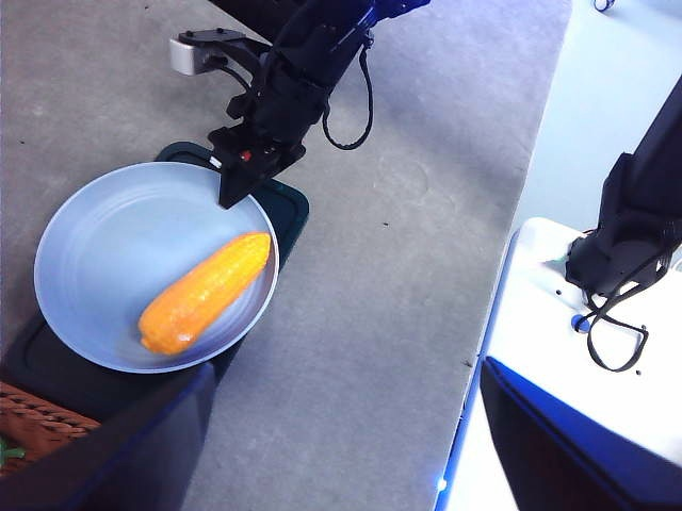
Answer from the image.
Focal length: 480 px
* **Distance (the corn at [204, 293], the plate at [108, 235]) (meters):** 0.12
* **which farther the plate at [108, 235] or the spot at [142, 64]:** spot at [142, 64]
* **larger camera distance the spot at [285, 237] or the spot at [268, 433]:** spot at [285, 237]
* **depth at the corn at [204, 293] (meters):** 0.40
